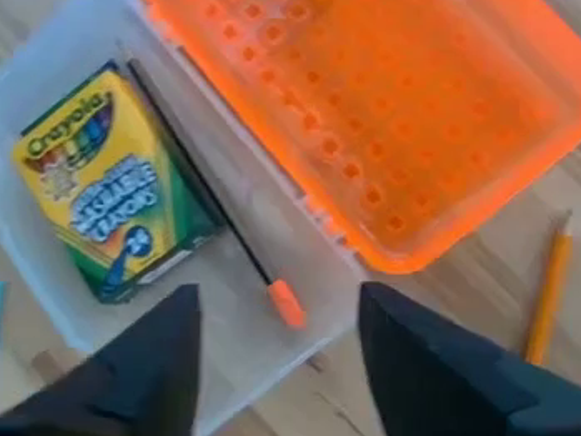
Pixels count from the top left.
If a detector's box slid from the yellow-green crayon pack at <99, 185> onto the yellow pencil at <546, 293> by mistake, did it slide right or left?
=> right
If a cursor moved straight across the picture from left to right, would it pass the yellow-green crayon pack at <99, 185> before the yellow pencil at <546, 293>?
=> yes
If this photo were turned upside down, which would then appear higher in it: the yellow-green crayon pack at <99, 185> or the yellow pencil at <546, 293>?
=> the yellow pencil
